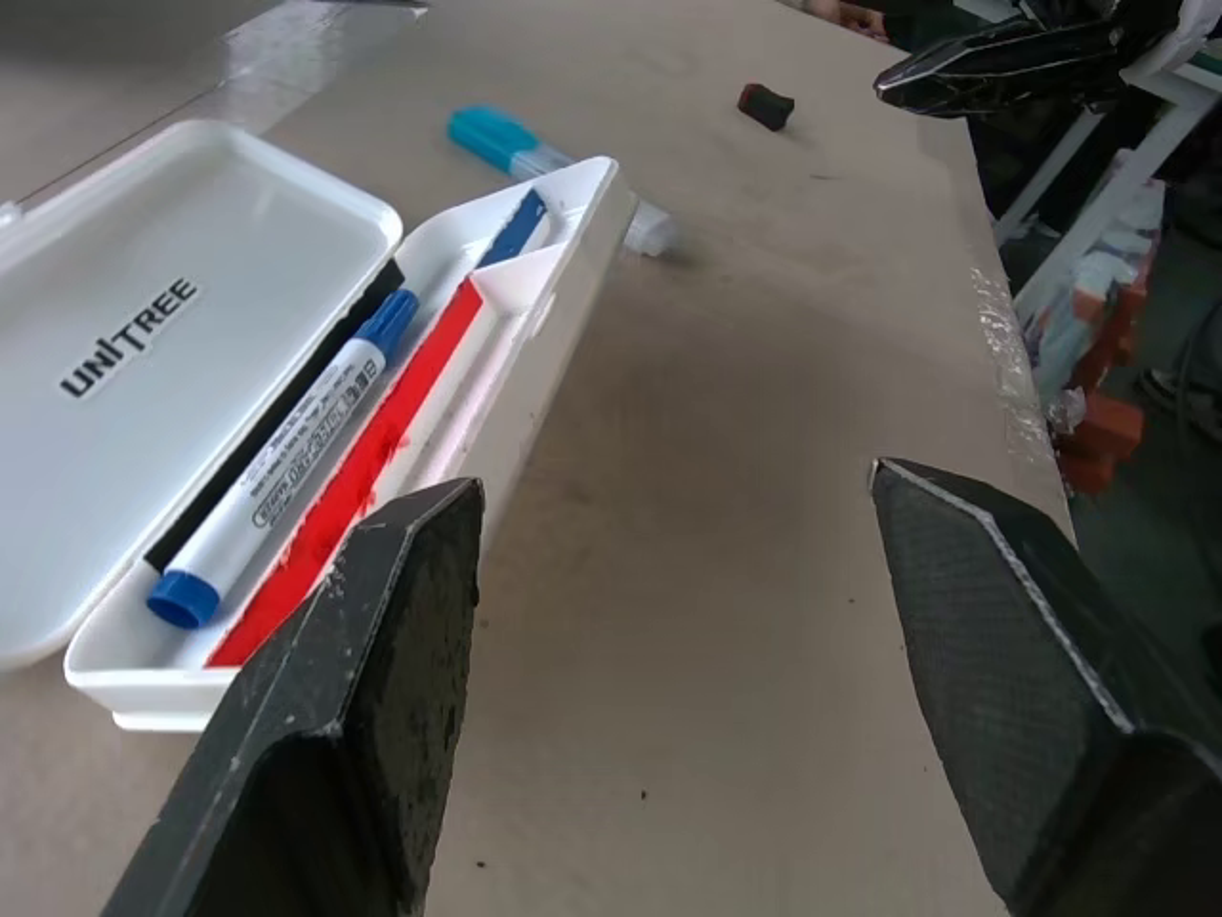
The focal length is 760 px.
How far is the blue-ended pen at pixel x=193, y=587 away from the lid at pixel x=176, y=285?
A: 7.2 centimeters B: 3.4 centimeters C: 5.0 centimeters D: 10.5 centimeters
D
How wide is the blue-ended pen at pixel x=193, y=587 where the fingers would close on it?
1.2 centimeters
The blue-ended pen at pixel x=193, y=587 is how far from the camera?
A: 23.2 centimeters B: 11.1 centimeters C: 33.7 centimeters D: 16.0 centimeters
D
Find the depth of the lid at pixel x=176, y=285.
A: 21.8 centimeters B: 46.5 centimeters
A
